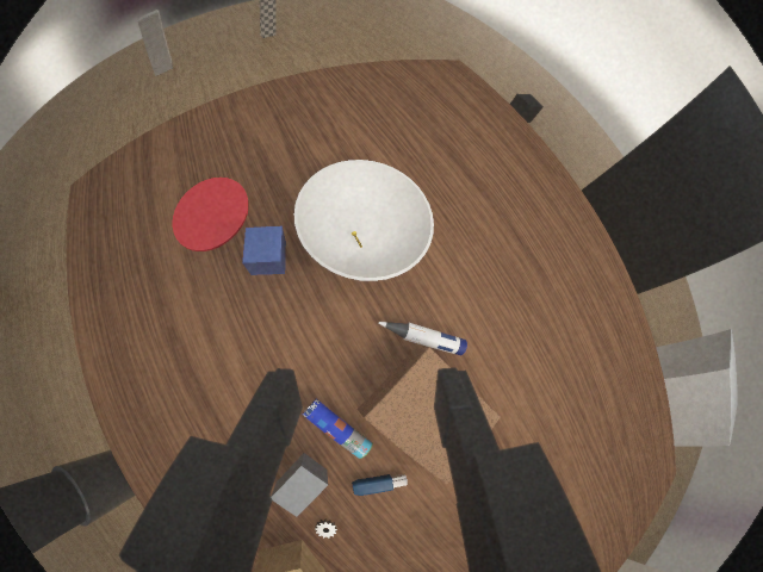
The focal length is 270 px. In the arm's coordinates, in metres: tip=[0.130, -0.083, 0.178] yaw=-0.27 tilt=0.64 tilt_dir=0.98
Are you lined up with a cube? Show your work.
Cube: pixel (265, 250)
Spot straight below the gripper: (343, 378)
Gap right in the image ~ -0.079 m
Gap up in the image ~ 0.114 m
Image right, in the arm's axes = (cos(yaw), sin(yaw)) = (cos(-0.27), sin(-0.27)) = (0.964, -0.267)
Image up, in the arm's axes = (-sin(yaw), cos(yaw)) = (0.267, 0.964)
Move = gap right * image right + gap up * image up = -0.079 * (0.964, -0.267) + 0.114 * (0.267, 0.964) = (-0.046, 0.131) m
Target = tip + move = (0.130, -0.083) + (-0.046, 0.131) = (0.084, 0.048) m
Length of the move = sqrt((-0.046)**2 + 0.131**2) = 0.139 m
Lined up (within 0.02 m)? 0.139 >= 0.02, so no
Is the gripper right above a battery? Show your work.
Battery: pixel (337, 429)
Spot straight below the gripper: (343, 378)
Gap right in the image ~ -0.008 m
Gap up in the image ~ -0.048 m
Image right, in the arm's axes = (cos(yaw), sin(yaw)) = (cos(-0.27), sin(-0.27)) = (0.964, -0.267)
Image up, in the arm's axes = (-sin(yaw), cos(yaw)) = (0.267, 0.964)
Move = gap right * image right + gap up * image up = -0.008 * (0.964, -0.267) + (-0.048) * (0.267, 0.964) = (-0.021, -0.044) m
Target = tip + move = (0.130, -0.083) + (-0.021, -0.044) = (0.109, -0.127) m
Length of the move = sqrt((-0.021)**2 + (-0.044)**2) = 0.049 m
Lined up (within 0.02 m)? 0.049 >= 0.02, so no
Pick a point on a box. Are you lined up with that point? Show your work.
Box: pixel (414, 411)
Spot straight below the gripper: (343, 378)
Gap right in the image ~ 0.056 m
Gap up in the image ~ -0.029 m
Image right, in the arm's axes = (cos(yaw), sin(yaw)) = (cos(-0.27), sin(-0.27)) = (0.964, -0.267)
Image up, in the arm's axes = (-sin(yaw), cos(yaw)) = (0.267, 0.964)
Move = gap right * image right + gap up * image up = 0.056 * (0.964, -0.267) + (-0.029) * (0.267, 0.964) = (0.046, -0.043) m
Target = tip + move = (0.130, -0.083) + (0.046, -0.043) = (0.176, -0.126) m
Length of the move = sqrt(0.046**2 + (-0.043)**2) = 0.063 m
Lined up (within 0.02 m)? 0.063 >= 0.02, so no
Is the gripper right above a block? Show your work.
Block: pixel (299, 485)
Spot straight below the gripper: (343, 378)
Gap right in the image ~ -0.044 m
Gap up in the image ~ -0.097 m
Image right, in the arm's axes = (cos(yaw), sin(yaw)) = (cos(-0.27), sin(-0.27)) = (0.964, -0.267)
Image up, in the arm's axes = (-sin(yaw), cos(yaw)) = (0.267, 0.964)
Move = gap right * image right + gap up * image up = -0.044 * (0.964, -0.267) + (-0.097) * (0.267, 0.964) = (-0.068, -0.082) m
Target = tip + move = (0.130, -0.083) + (-0.068, -0.082) = (0.062, -0.165) m
Length of the move = sqrt((-0.068)**2 + (-0.082)**2) = 0.107 m
Lined up (within 0.02 m)? 0.107 >= 0.02, so no
